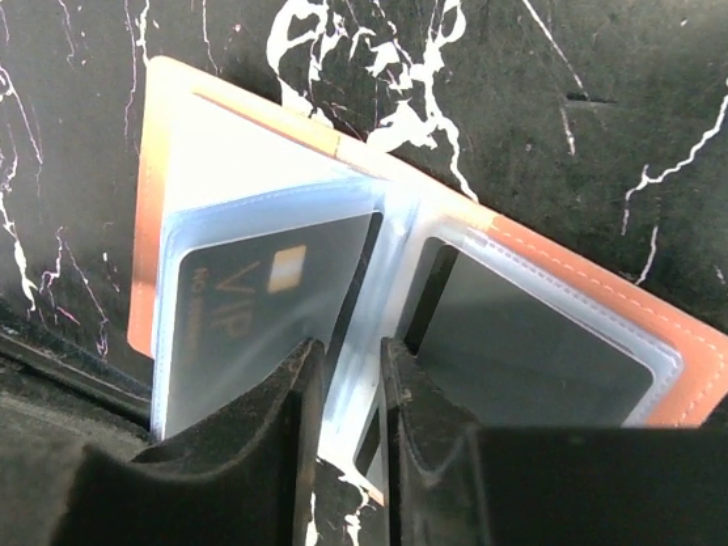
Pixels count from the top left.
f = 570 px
### I'd like to know the distance between the spot at x=228, y=358 and the spot at x=606, y=297.
1. 0.084m 2. 0.048m
1.

### Depth comparison between the spot at x=512, y=170 and the spot at x=219, y=67: which is farther?
1. the spot at x=219, y=67 2. the spot at x=512, y=170
1.

### What distance separates the spot at x=70, y=427 from the camera?
1. 0.235m 2. 0.062m 3. 0.032m 4. 0.121m
4.

